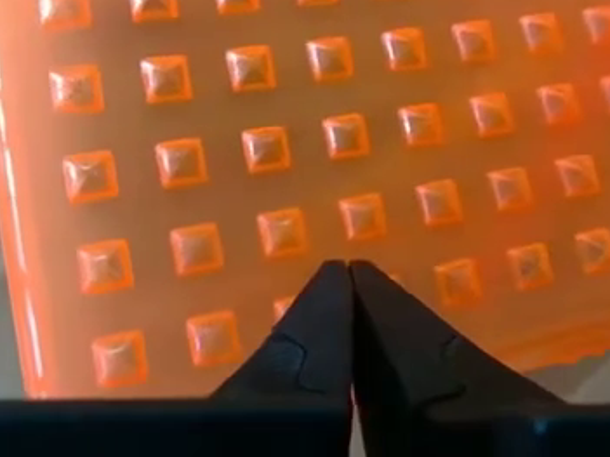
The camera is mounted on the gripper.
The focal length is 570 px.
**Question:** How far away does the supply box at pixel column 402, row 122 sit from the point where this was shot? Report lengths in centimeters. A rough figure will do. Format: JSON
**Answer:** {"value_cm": 13}

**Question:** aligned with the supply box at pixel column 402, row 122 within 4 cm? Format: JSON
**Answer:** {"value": true}

